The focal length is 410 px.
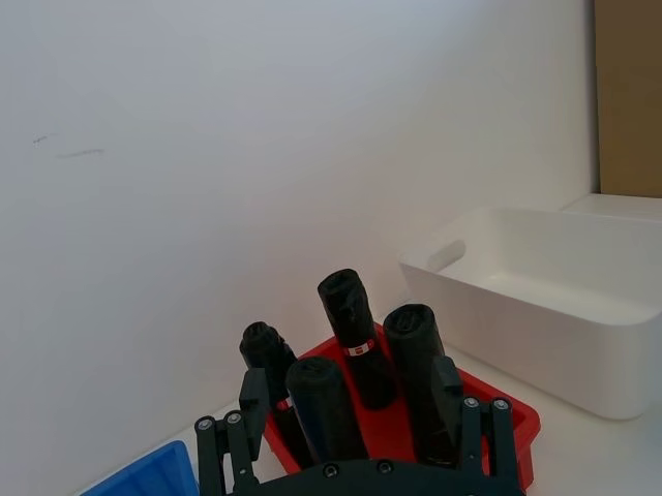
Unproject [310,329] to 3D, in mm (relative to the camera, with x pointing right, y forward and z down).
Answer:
(-31, 581, 124)

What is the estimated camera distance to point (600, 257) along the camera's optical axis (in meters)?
0.495

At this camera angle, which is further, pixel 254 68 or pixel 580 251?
pixel 580 251

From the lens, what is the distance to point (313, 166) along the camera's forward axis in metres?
0.538

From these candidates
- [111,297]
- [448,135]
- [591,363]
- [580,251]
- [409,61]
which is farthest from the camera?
[448,135]

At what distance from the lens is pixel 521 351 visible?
0.407 meters

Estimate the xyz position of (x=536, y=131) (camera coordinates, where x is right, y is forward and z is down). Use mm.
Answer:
(369, 735, -200)

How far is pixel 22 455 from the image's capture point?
43.3 centimetres

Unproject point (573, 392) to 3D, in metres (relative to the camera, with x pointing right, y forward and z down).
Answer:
(0.224, 0.375, 0.140)

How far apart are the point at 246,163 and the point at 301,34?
0.570 feet

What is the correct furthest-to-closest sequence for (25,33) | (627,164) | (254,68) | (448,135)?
(627,164) > (448,135) > (254,68) > (25,33)

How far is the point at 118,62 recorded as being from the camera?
16.37 inches

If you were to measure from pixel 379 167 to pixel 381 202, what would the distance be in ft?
0.163

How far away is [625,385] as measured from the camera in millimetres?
336

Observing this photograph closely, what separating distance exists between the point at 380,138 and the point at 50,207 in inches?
16.04

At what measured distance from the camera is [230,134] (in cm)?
48.1

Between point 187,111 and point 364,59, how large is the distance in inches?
9.65

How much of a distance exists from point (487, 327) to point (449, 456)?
149 millimetres

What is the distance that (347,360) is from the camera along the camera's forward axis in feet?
1.404

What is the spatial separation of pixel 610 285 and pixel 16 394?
68.4 cm

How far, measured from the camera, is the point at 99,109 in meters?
0.415

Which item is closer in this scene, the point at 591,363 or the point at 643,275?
the point at 591,363

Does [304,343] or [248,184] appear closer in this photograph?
[248,184]
